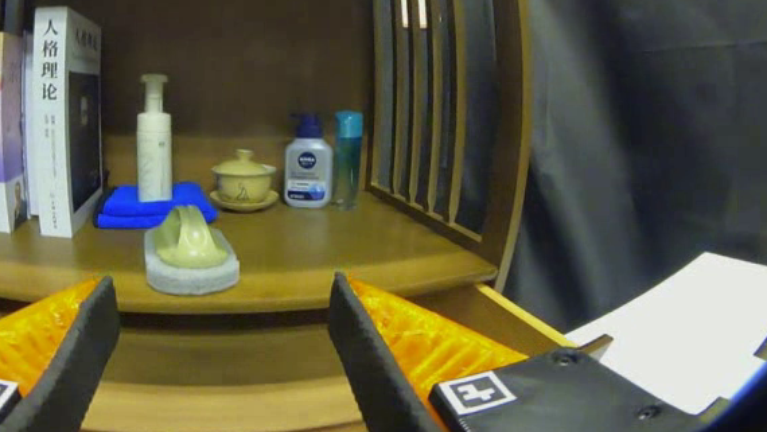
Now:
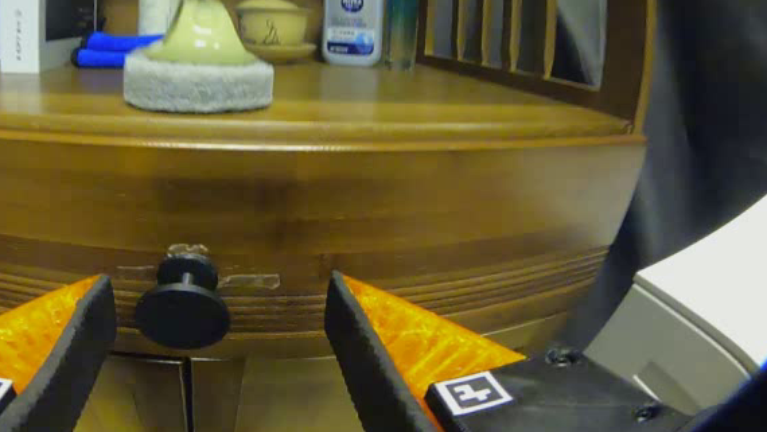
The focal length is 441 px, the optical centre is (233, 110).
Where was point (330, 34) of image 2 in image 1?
[289, 185]
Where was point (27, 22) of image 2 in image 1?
[59, 202]
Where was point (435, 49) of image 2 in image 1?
[378, 181]
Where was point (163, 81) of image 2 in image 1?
[171, 279]
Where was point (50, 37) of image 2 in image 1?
[76, 207]
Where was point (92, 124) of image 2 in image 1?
[134, 305]
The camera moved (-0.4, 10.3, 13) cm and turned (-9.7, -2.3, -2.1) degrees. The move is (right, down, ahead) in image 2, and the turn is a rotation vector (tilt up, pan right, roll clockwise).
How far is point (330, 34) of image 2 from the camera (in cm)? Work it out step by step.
Match in image 1: (289, 185)
Lens distortion: too large to triangulate
Depth by eye: about 43.7 cm
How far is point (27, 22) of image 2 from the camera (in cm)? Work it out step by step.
Match in image 1: (59, 202)
Lens distortion: too large to triangulate
Depth by eye: about 30.5 cm
